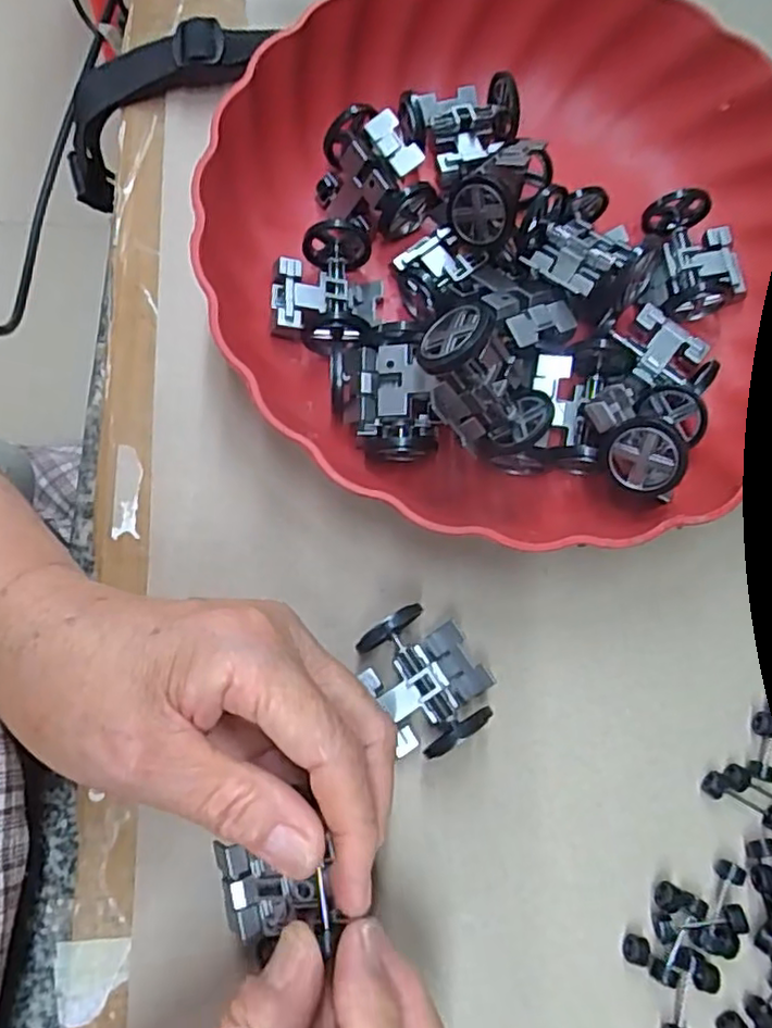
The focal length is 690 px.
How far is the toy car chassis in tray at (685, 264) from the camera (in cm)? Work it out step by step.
Opposite edges: (691, 188), (691, 322)
True size ≈ 5.6 cm
Apparent size = 322 − 188 = 134 px
Depth = focal length × true size ÷ apparent size = 690 × 5.6 ÷ 134 = 28.8 cm
